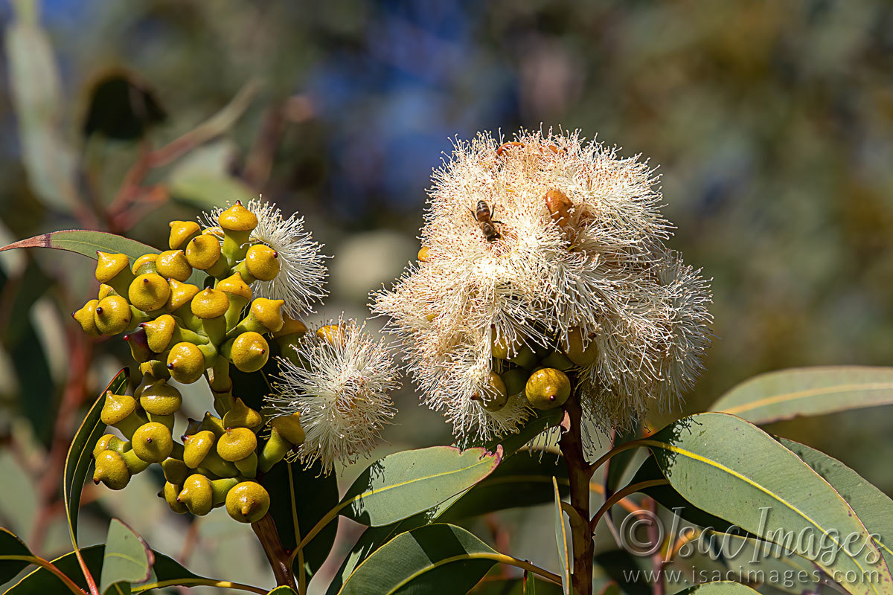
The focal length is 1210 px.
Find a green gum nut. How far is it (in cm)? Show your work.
Position in the image: (236, 231)
Edge pixels: (232, 265), (238, 201)
Apparent size = √((238 - 232)² + (265 - 201)²) = 64 px
Physical size ≈ 1.8 cm
Distance from the camera = focal length · physical size / apparent size = 1210 · 1.8 / 64 = 34.0 cm
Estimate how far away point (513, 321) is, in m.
0.33
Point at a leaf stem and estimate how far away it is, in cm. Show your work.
Position in the image: (621, 497)
Edge pixels: (589, 521), (661, 478)
Apparent size = √((661 - 589)² + (521 - 478)²) = 84 px
Physical size ≈ 2.5 cm
Distance from the camera = focal length · physical size / apparent size = 1210 · 2.5 / 84 = 36.0 cm
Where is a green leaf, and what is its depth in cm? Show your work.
Position in the image: (85, 453)
Edge pixels: (71, 544), (121, 370)
Apparent size = √((121 - 71)² + (544 - 370)²) = 181 px
Physical size ≈ 5.0 cm
Distance from the camera = focal length · physical size / apparent size = 1210 · 5.0 / 181 = 33.4 cm
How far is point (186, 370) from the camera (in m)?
0.31
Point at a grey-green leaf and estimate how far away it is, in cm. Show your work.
Position in the image: (415, 482)
Edge pixels: (338, 506), (501, 453)
Apparent size = √((501 - 338)² + (506 - 453)²) = 171 px
Physical size ≈ 4.8 cm
Distance from the camera = focal length · physical size / apparent size = 1210 · 4.8 / 171 = 34.0 cm
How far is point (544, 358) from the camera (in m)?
0.34
